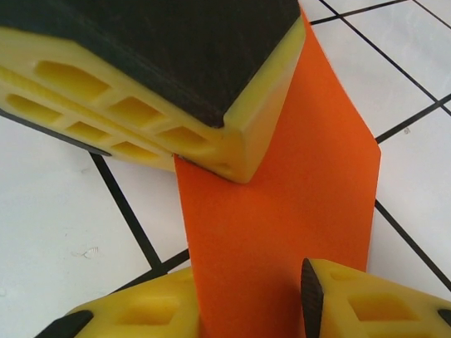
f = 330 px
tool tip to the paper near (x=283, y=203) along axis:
0.018 m
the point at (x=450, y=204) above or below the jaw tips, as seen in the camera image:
above
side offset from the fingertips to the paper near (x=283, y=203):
right: 0.006 m
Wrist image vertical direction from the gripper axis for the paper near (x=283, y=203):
up
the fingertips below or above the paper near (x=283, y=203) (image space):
below
